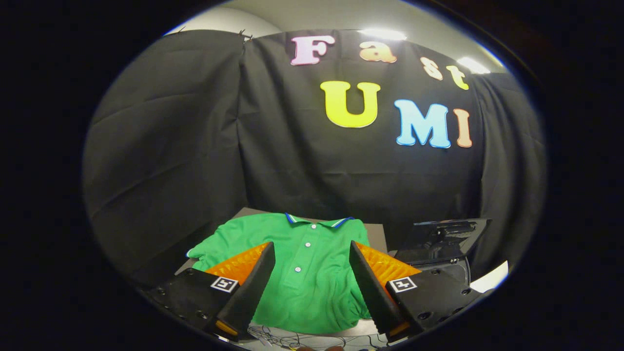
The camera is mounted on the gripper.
(1) Checking: how far is the grey table at 376,235 from my camera right now, in centimetres? Round it. Format: JSON
Solution: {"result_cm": 32}
(2) Depth reading at the dark washing machine at 438,253, in centimetres? Round it. Format: JSON
Solution: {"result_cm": 35}
(3) Is the distance from the camera to point 189,116 smaller than the distance from the camera to point 368,85? Format: JSON
Solution: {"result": true}
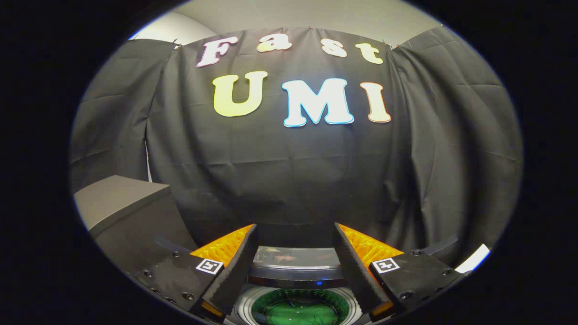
(4) Checking: how far is point 234,204 from my camera right now, in centimetres? Round it. Format: JSON
Solution: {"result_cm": 78}
(5) Depth reading at the wall at 294,179, in centimetres? Round it. Format: JSON
Solution: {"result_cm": 77}
(6) Is the distance from the camera to point 430,164 smaller than the distance from the camera to point 357,96? Format: JSON
Solution: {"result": true}
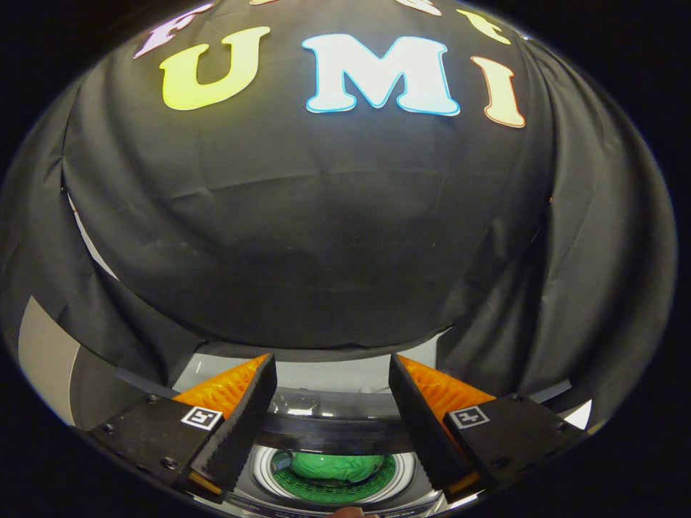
(7) Checking: how far is the black cloth wall at 317,237 from my camera right now, in centimetres? Round it. Format: JSON
Solution: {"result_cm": 65}
(8) Depth reading at point 314,109, in centimetres? Round it. Format: JSON
Solution: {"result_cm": 44}
(9) Is the distance from the camera to point 301,105 smaller than the distance from the camera to point 283,341? Format: JSON
Solution: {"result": true}
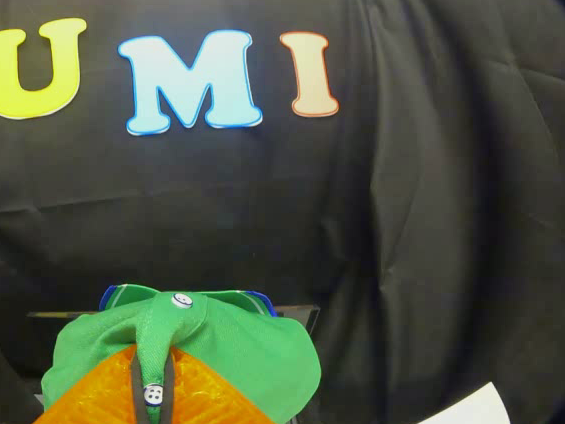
(10) Checking: how far is the black cloth wall at 153,185 from my camera right now, in centimetres? Round it. Format: JSON
Solution: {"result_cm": 81}
(11) Depth reading at point 59,16, in centimetres? Round it. Format: JSON
Solution: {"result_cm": 57}
(12) Is the distance from the camera to point 430,267 smaller than the distance from the camera to point 58,72? Format: JSON
Solution: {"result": false}
